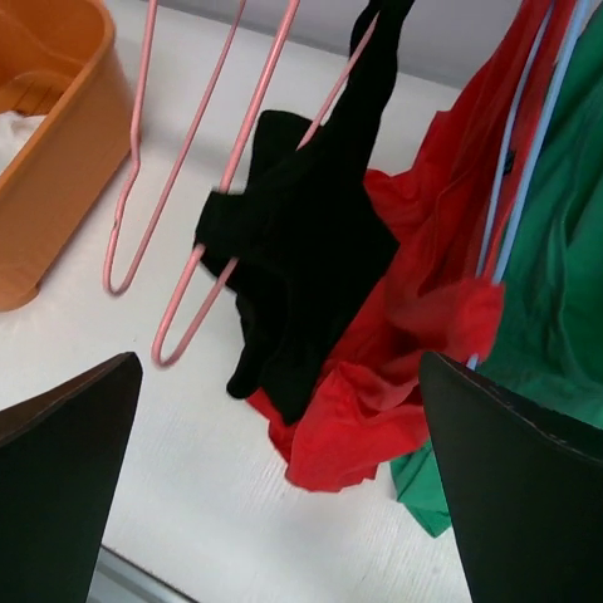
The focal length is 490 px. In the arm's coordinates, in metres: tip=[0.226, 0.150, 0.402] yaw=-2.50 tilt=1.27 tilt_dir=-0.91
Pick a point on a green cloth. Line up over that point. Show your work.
Green cloth: at (577, 348)
Where the gripper would land: (303, 461)
Error right in the picture ≈ 0.199 m
Error up in the picture ≈ 0.064 m
Picture right, in the arm's axes = (cos(yaw), sin(yaw)) = (cos(-2.50), sin(-2.50)) = (-0.801, -0.598)
Picture up, in the arm's axes = (-sin(yaw), cos(yaw)) = (0.598, -0.801)
Move = error right × picture right + error up × picture up = 0.199 × (-0.801, -0.598) + 0.064 × (0.598, -0.801) = (-0.121, -0.170) m
Goal = tip + move = (0.226, 0.150) + (-0.121, -0.170) = (0.105, -0.020) m
Distance to move = √((-0.121)² + (-0.170)²) = 0.209 m
Lined up already (within 0.02 m)? 0.209 ≥ 0.02, so no
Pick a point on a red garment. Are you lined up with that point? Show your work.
Red garment: at (362, 421)
Where the gripper would land: (303, 461)
Error right in the picture ≈ 0.053 m
Error up in the picture ≈ 0.031 m
Picture right, in the arm's axes = (cos(yaw), sin(yaw)) = (cos(-2.50), sin(-2.50)) = (-0.801, -0.598)
Picture up, in the arm's axes = (-sin(yaw), cos(yaw)) = (0.598, -0.801)
Move = error right × picture right + error up × picture up = 0.053 × (-0.801, -0.598) + 0.031 × (0.598, -0.801) = (-0.024, -0.057) m
Goal = tip + move = (0.226, 0.150) + (-0.024, -0.057) = (0.202, 0.093) m
Distance to move = √((-0.024)² + (-0.057)²) = 0.062 m
Lined up (within 0.02 m)? 0.062 ≥ 0.02, so no
